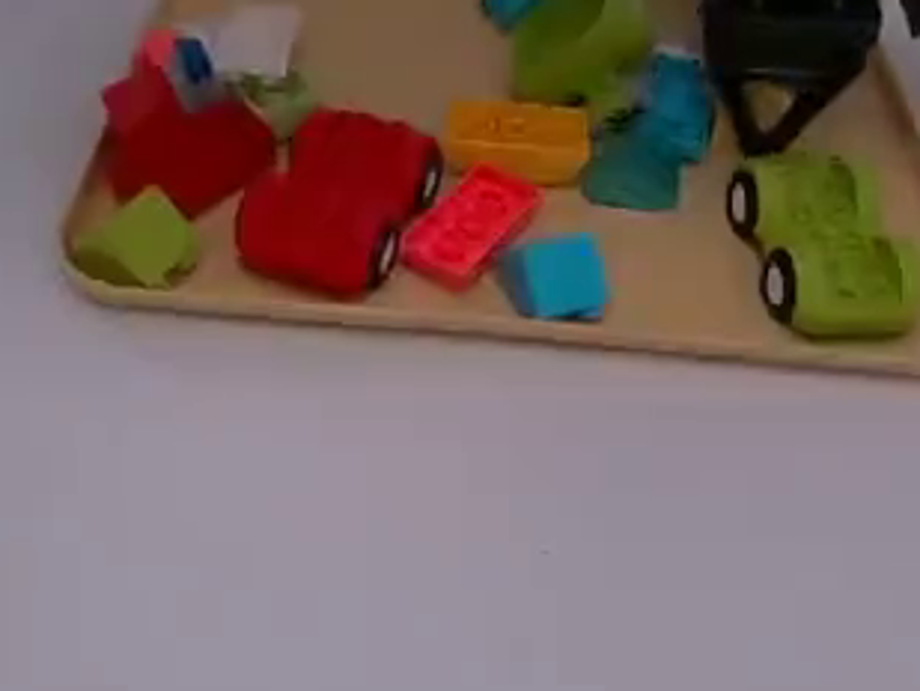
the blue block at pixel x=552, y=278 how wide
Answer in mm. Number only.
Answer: 37
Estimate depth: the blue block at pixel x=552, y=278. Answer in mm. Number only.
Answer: 451
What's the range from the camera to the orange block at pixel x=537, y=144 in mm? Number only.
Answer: 510
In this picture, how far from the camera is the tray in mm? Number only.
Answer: 485
